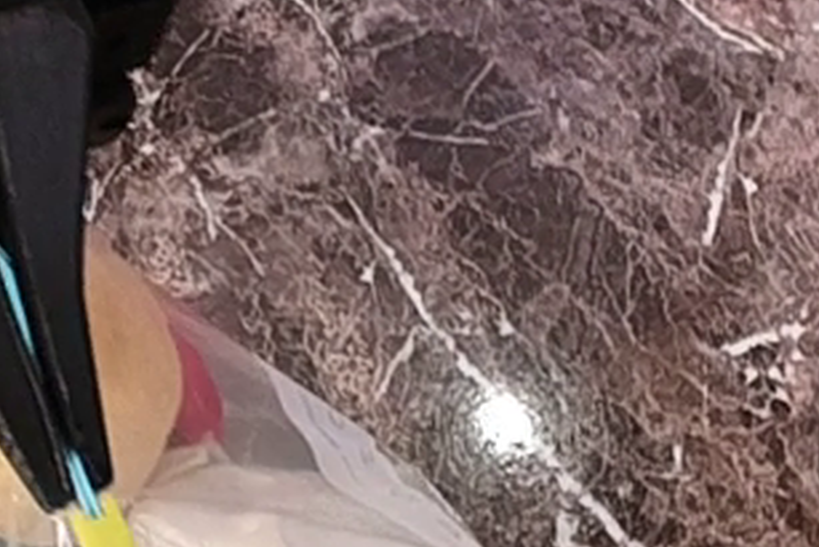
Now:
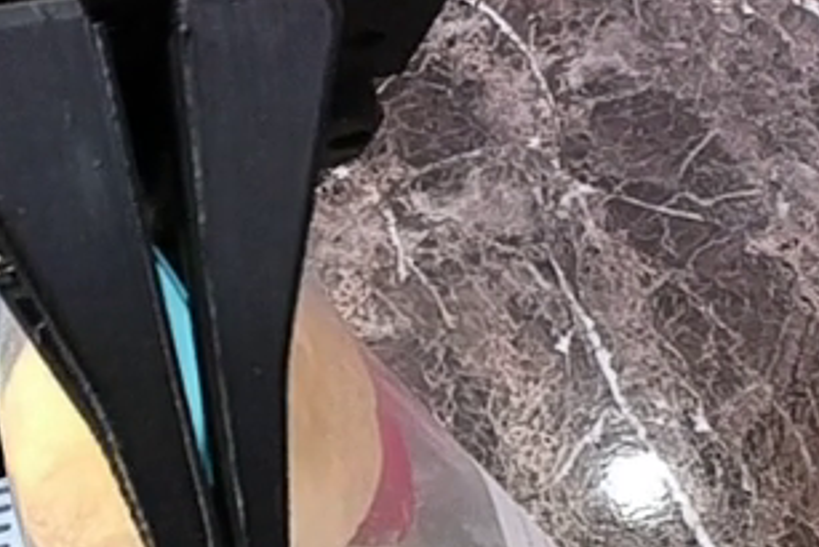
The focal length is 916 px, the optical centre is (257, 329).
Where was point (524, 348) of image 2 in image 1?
[332, 283]
